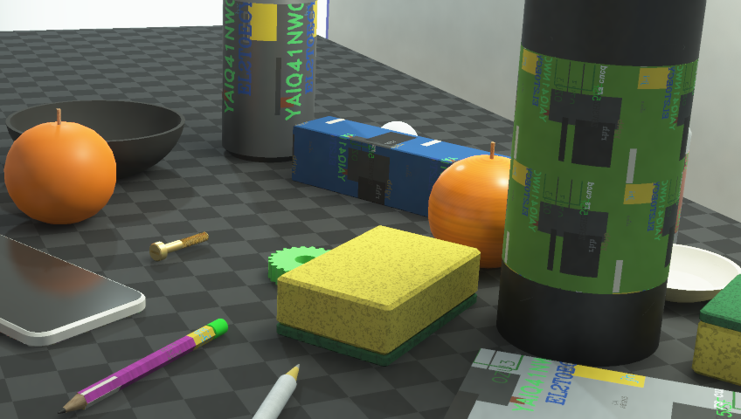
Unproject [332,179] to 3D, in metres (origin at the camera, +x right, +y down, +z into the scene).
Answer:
(-0.028, -0.022, 0.833)

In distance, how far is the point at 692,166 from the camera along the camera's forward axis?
0.940m

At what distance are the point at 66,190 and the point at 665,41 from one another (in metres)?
0.381

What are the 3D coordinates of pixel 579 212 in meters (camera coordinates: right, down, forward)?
(0.102, 0.001, 0.551)

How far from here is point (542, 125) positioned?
0.551m

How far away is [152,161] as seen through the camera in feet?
2.719

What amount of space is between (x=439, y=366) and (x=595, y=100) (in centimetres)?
15.2

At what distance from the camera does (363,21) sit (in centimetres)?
149.8

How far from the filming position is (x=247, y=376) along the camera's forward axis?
54.6 cm

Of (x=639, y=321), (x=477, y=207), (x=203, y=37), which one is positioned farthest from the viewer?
(x=203, y=37)

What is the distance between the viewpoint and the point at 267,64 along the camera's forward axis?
87.0 centimetres

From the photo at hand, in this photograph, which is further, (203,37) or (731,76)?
(203,37)

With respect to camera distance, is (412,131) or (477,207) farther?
(412,131)

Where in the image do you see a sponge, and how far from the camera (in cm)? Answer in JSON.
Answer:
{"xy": [377, 294], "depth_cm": 56.6}

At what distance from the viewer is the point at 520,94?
0.567m

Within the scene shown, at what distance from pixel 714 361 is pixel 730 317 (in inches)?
0.99

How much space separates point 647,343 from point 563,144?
119 mm

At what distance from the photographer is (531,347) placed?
0.583m
